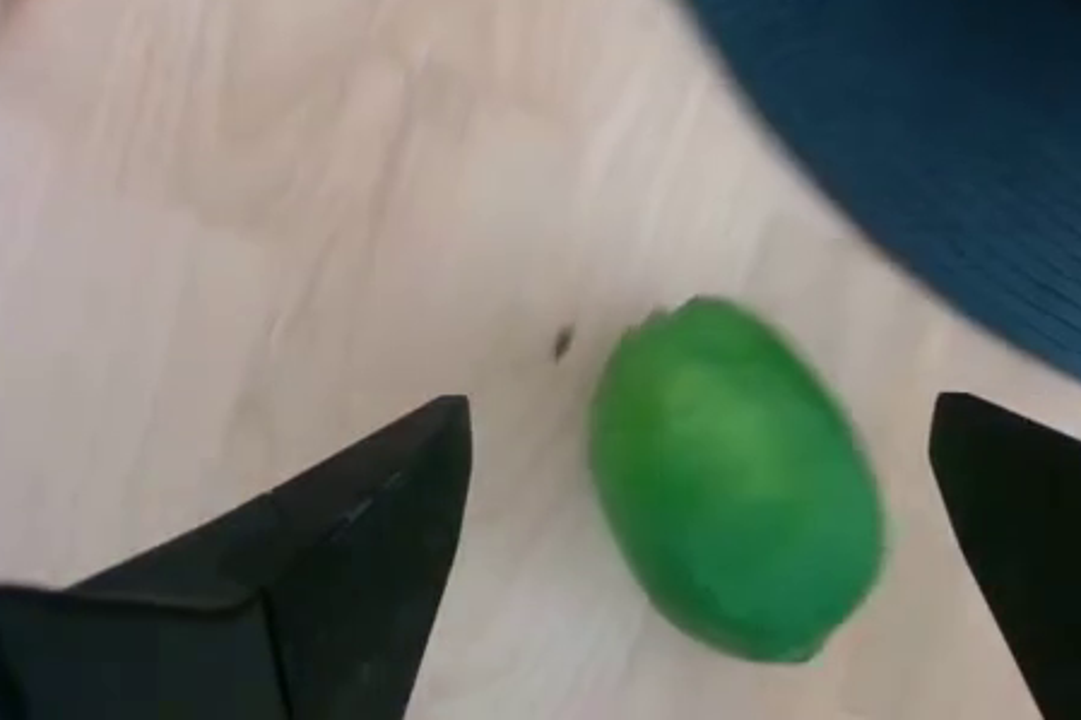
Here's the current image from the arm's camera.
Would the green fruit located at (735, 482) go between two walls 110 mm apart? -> Yes
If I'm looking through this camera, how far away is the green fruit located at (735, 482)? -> 12.2 cm
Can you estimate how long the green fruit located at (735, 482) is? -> 6.1 cm
